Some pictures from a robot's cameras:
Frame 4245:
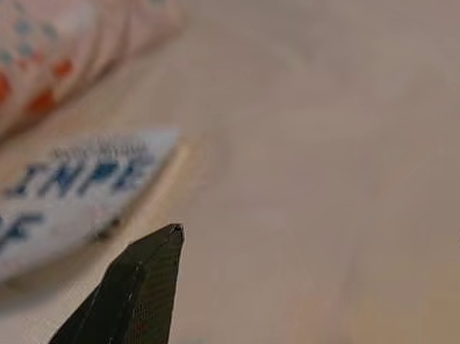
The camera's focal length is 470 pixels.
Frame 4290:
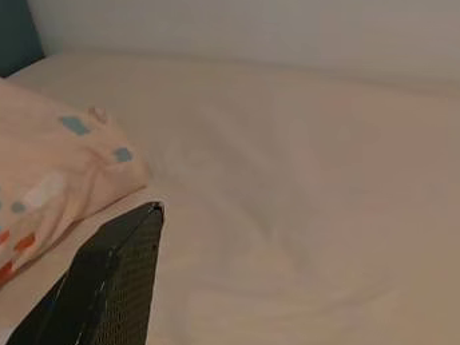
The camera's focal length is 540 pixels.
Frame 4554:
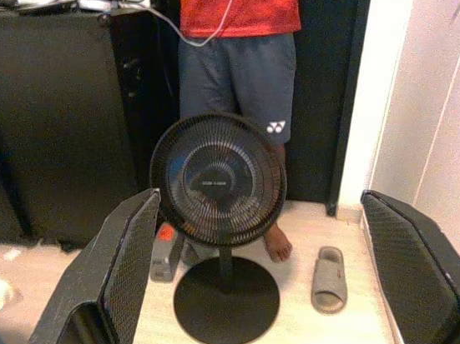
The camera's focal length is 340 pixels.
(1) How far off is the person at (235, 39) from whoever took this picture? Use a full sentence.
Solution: The estimated depth of the person at (235, 39) from the camera is 86.8 cm.
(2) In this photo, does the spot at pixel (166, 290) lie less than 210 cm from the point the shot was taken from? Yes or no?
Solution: yes
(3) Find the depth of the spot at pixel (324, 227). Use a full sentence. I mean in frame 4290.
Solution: The spot at pixel (324, 227) sits 59.4 cm from the camera.
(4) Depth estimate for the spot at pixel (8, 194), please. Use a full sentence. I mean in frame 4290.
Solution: Relative to the camera, the spot at pixel (8, 194) sits at a depth of 54.3 cm.
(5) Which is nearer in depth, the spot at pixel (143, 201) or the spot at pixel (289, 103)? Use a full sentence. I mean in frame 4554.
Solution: Of the spot at pixel (143, 201) and the spot at pixel (289, 103), the one in front from the camera's view is the spot at pixel (143, 201).
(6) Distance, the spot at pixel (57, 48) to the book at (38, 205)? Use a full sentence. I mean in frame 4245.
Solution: The book at (38, 205) lies at a distance from the spot at pixel (57, 48) of about 17.2 cm.
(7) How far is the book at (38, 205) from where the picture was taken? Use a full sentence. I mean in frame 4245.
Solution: The z-distance from the camera to the book at (38, 205) is 37.4 cm.
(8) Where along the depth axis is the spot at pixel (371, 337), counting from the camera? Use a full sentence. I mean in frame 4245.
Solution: From the lens, the spot at pixel (371, 337) is about 23.7 cm away.
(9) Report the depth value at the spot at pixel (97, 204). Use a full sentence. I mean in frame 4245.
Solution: Looking through the camera, the spot at pixel (97, 204) is about 35.4 cm away.
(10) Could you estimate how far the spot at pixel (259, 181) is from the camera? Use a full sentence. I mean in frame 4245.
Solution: The camera sees the spot at pixel (259, 181) at a depth of 35.1 cm.
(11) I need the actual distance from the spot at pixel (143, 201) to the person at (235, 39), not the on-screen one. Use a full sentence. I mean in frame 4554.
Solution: The Euclidean distance from the spot at pixel (143, 201) to the person at (235, 39) measures 84.7 cm.
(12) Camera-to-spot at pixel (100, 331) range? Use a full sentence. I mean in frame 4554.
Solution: The range from the camera to the spot at pixel (100, 331) is 7.3 cm.
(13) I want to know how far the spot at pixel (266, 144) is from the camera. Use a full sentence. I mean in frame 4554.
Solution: Relative to the camera, the spot at pixel (266, 144) sits at a depth of 75.4 cm.
